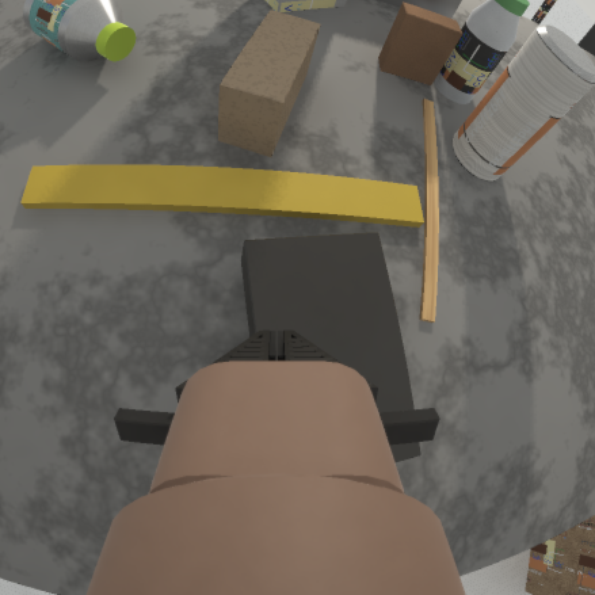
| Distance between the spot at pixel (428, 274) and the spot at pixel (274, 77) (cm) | 15.8 |
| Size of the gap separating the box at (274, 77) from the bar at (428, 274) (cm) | 10.6 |
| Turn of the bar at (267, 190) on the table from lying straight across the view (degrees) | 1 |
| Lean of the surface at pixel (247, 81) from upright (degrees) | 90 |
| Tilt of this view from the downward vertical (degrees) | 20 |
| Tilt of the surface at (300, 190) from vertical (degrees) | 90 |
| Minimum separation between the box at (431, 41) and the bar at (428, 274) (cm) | 2.6 |
